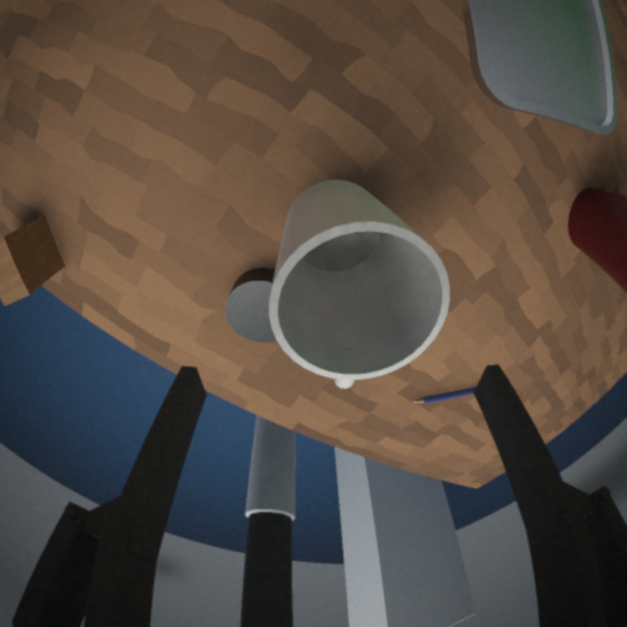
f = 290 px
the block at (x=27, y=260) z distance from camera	15 centimeters
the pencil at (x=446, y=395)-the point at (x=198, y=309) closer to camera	The point at (x=198, y=309)
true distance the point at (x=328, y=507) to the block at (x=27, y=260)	258 centimeters
